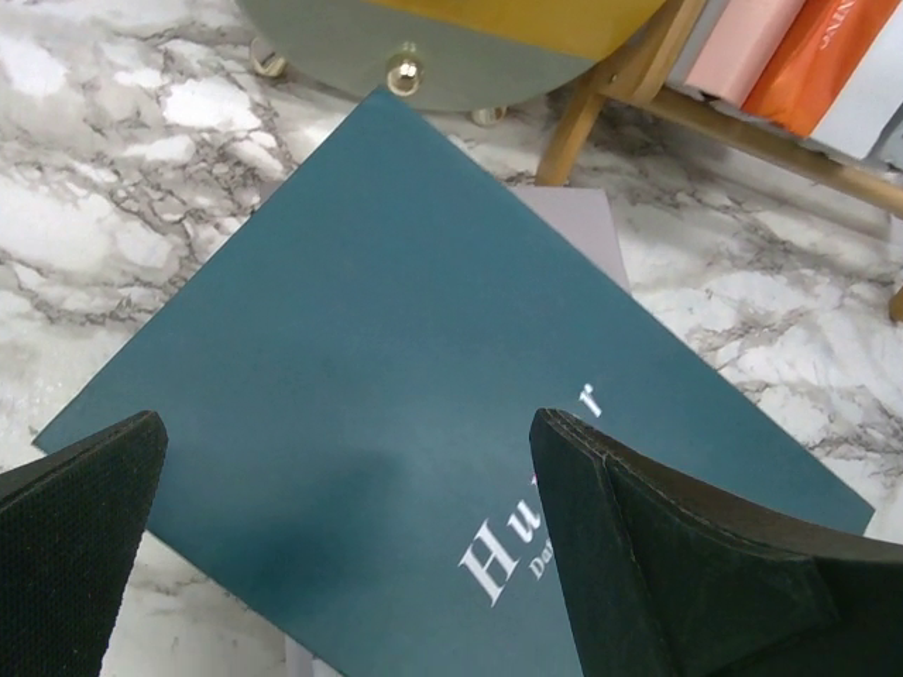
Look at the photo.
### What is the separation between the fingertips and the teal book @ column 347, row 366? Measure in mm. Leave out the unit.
52

